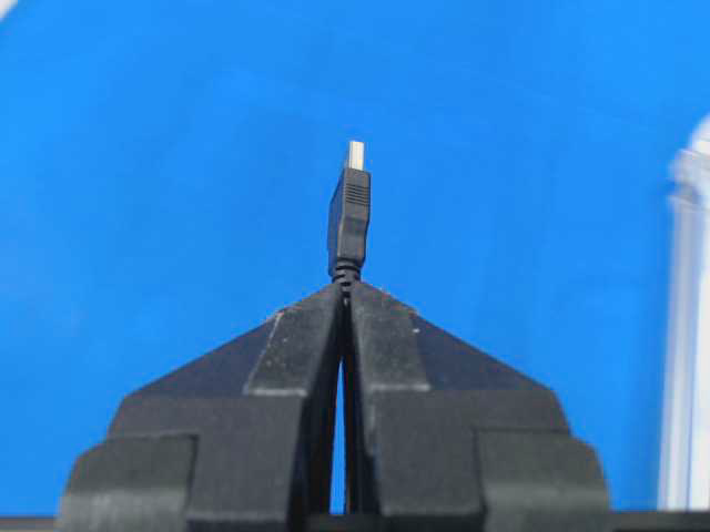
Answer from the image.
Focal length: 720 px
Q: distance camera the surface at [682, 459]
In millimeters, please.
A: 245mm
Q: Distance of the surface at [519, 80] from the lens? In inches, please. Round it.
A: 13in
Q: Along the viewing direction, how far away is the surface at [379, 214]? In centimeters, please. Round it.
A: 29cm
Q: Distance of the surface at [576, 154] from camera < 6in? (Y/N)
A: N
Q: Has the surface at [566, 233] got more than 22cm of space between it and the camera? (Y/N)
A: Y
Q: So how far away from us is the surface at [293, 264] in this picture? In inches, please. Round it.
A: 11in
